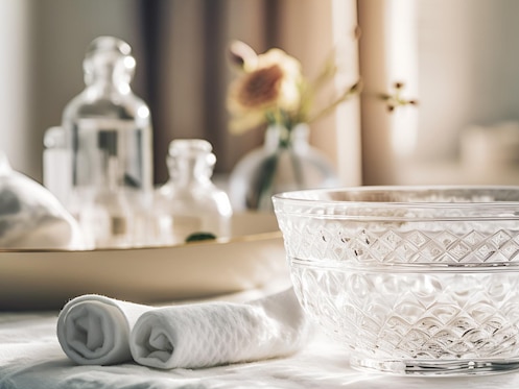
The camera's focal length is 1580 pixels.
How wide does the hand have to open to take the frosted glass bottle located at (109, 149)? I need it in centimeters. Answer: About 7.2 cm
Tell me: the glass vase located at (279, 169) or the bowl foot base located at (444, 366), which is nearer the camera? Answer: The bowl foot base
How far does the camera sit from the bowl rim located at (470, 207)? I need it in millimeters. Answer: About 861 mm
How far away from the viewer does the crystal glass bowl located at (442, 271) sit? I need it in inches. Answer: About 34.4 in
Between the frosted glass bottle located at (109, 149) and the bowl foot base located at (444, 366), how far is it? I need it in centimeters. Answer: About 62.9 cm
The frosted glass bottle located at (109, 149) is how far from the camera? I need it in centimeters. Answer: About 143.6 cm
